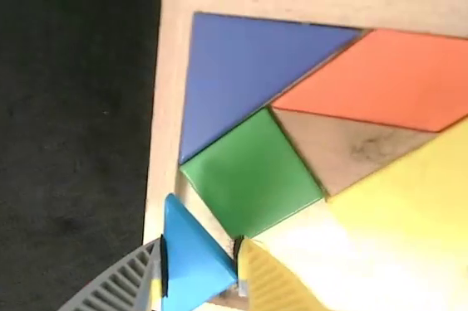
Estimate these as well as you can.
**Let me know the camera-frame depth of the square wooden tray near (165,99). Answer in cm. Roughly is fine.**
Roughly 13 centimetres from the viewpoint.

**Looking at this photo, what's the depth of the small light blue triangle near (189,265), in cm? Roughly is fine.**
That's 12 centimetres.

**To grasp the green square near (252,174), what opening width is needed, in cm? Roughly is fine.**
4 centimetres wide.

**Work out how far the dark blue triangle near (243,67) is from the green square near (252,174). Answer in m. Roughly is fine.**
Close to 0.03 metres.

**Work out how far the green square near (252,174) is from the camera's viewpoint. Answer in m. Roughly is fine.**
Approximately 0.13 metres.

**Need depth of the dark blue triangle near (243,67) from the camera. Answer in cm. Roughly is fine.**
12 centimetres or so.

